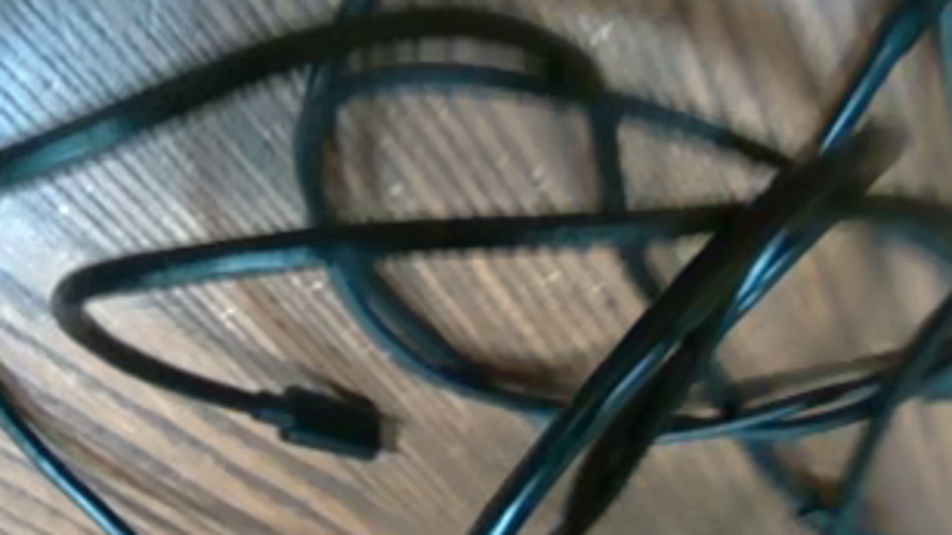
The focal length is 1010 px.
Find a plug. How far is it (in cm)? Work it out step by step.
Location: (332, 422)
Edges: (262, 410), (380, 433)
Size in the image = √((380 - 262)² + (433 - 410)²) = 120 px
True size ≈ 2.6 cm
Distance = focal length · true size / size in the image = 1010 · 2.6 / 120 = 21.9 cm
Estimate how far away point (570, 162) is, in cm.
18.1
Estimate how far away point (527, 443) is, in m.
0.23
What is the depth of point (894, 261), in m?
0.20
